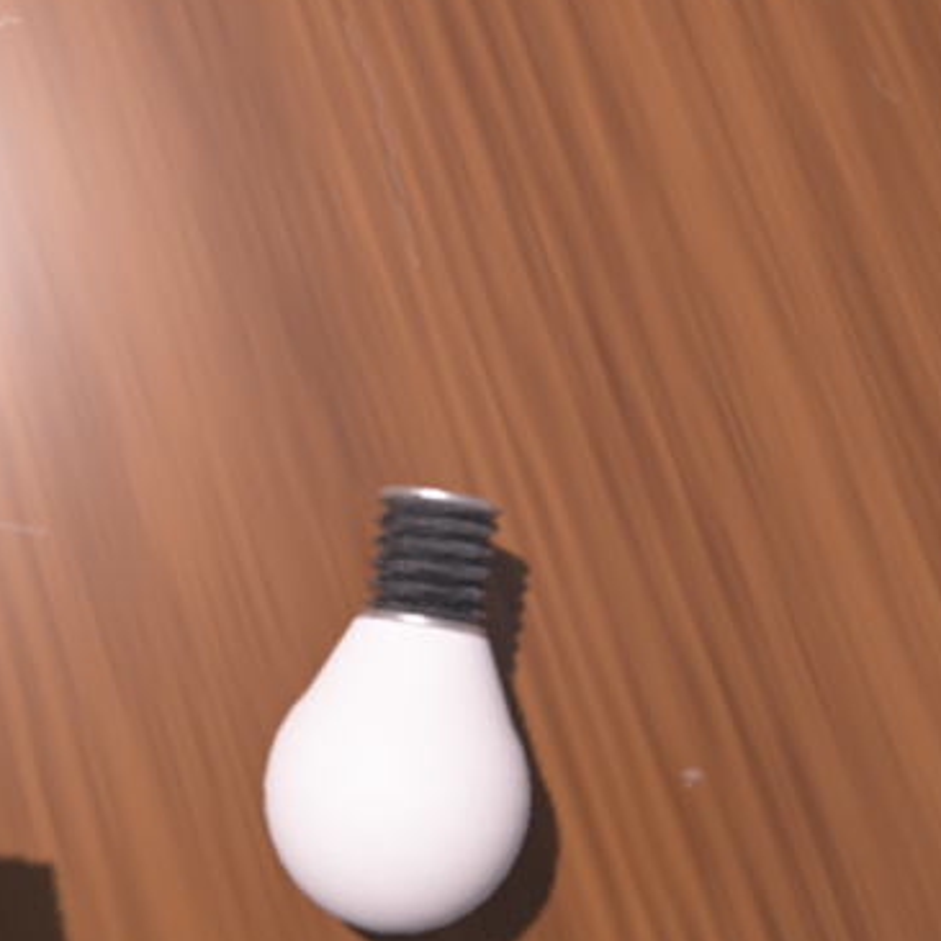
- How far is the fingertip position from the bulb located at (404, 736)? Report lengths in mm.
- about 16 millimetres
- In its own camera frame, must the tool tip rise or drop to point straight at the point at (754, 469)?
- up
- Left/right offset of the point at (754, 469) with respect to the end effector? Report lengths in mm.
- right: 35 millimetres
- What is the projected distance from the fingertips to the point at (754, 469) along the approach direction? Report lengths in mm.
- about 53 millimetres
